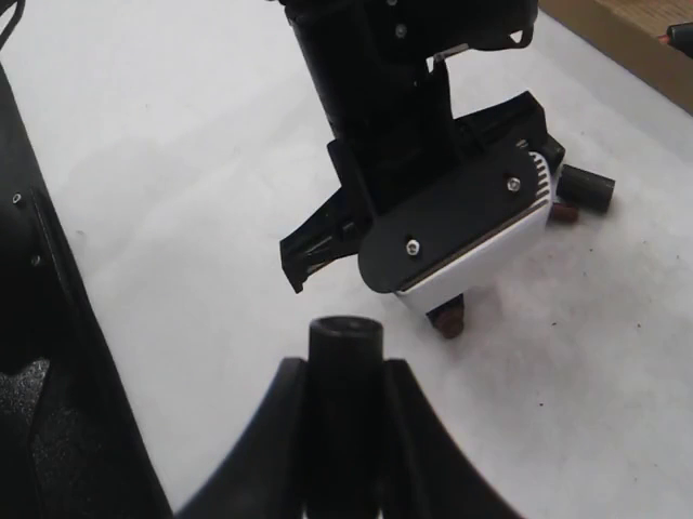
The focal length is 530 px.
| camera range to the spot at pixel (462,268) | 20.6 centimetres |
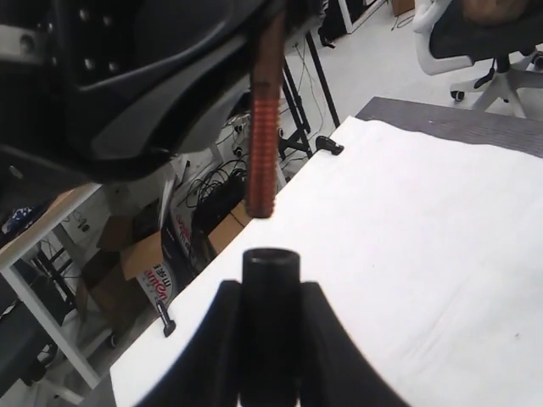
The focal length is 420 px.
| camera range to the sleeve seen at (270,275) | 10.4 centimetres |
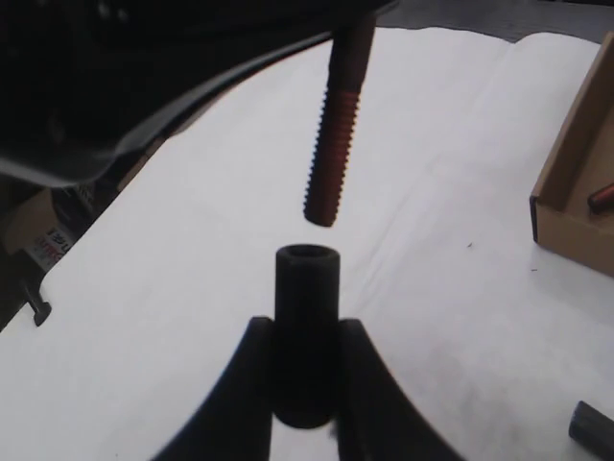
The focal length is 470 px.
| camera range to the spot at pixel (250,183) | 49.8 centimetres |
